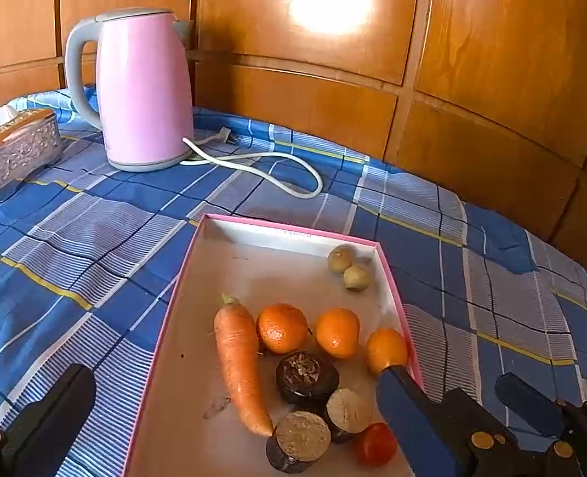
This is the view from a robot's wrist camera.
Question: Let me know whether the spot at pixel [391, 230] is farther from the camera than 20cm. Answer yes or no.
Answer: Yes

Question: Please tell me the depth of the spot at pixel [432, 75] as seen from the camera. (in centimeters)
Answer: It's about 47.2cm away.

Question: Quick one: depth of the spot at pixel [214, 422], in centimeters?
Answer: It's roughly 19.2cm from the lens.

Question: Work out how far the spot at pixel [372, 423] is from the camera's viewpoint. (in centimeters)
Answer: About 19.6cm.

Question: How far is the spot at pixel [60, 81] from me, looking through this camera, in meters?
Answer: Close to 0.626m.

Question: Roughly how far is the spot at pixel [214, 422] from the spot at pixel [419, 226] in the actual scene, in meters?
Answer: My estimate is 0.380m.

